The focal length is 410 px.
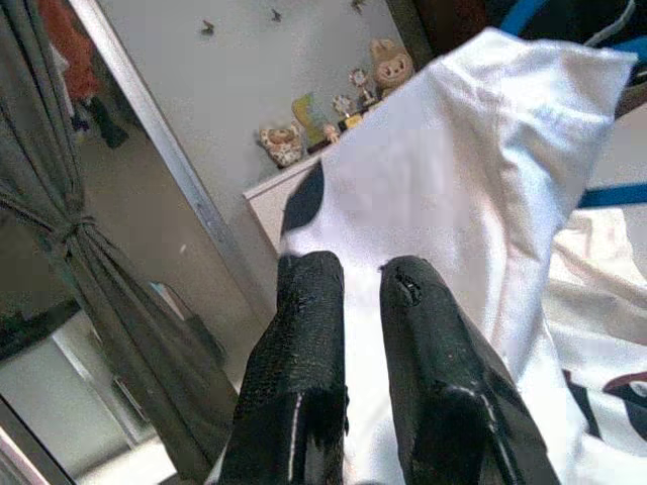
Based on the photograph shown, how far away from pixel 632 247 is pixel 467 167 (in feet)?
1.045

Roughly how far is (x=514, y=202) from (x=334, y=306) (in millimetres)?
94

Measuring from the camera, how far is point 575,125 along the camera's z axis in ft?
0.473

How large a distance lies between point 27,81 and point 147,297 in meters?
0.659

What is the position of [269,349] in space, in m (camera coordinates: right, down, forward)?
(-0.009, 0.017, 0.066)

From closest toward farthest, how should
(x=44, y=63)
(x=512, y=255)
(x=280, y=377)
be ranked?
(x=280, y=377) → (x=512, y=255) → (x=44, y=63)

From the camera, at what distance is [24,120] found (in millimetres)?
1094

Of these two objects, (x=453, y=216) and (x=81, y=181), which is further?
(x=81, y=181)

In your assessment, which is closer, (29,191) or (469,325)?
(469,325)

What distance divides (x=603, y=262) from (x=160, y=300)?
115.5cm

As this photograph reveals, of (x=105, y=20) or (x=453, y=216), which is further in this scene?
(x=105, y=20)

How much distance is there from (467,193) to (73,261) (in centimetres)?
126.6

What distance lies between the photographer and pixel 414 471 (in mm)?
65

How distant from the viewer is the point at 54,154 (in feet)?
3.678

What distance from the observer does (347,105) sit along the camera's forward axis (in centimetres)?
134.7

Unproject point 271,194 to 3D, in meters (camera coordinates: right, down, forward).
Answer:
(-0.132, -0.117, 1.010)

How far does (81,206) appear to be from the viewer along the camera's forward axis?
1167mm

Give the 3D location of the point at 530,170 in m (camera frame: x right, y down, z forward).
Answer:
(0.072, -0.025, 0.143)

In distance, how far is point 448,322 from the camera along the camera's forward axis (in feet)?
0.225

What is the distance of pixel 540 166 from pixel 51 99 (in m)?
1.311

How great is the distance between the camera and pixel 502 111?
0.488 feet

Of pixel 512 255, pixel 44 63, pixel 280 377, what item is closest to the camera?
pixel 280 377

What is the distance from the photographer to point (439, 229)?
0.516 feet
